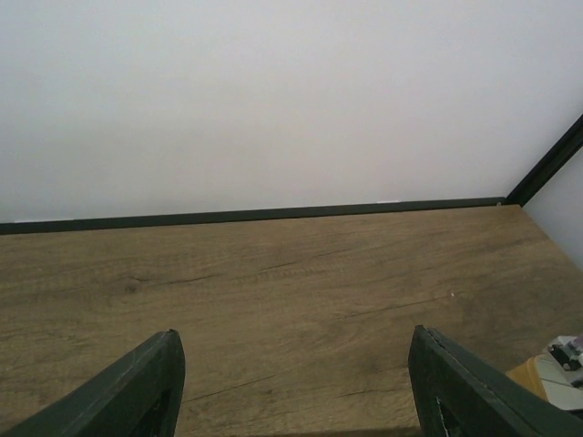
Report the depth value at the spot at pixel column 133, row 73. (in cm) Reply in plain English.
Along the camera's viewing axis, the spot at pixel column 133, row 73 is 35.4 cm out.
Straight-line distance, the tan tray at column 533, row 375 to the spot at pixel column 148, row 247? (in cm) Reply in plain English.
The vector from the tan tray at column 533, row 375 to the spot at pixel column 148, row 247 has a length of 47.4 cm.
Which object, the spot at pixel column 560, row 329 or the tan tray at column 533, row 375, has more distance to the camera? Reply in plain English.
Checking the spot at pixel column 560, row 329 against the tan tray at column 533, row 375, the farther from the camera turns out to be the spot at pixel column 560, row 329.
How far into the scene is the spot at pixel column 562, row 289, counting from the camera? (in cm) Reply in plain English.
The camera's distance to the spot at pixel column 562, row 289 comes out to 58.3 cm.
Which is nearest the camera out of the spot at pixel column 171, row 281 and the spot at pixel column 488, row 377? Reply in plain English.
Looking at the spot at pixel column 171, row 281 and the spot at pixel column 488, row 377, what sits nearer the lens is the spot at pixel column 488, row 377.
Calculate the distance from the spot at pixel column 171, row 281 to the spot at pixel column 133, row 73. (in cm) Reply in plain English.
Straight-line distance, the spot at pixel column 171, row 281 to the spot at pixel column 133, row 73: 23.2 cm.
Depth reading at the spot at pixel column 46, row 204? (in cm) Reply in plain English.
From the lens, the spot at pixel column 46, row 204 is about 43.7 cm away.
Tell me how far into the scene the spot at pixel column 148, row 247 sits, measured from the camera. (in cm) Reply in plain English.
The distance from the camera to the spot at pixel column 148, row 247 is 44.9 cm.
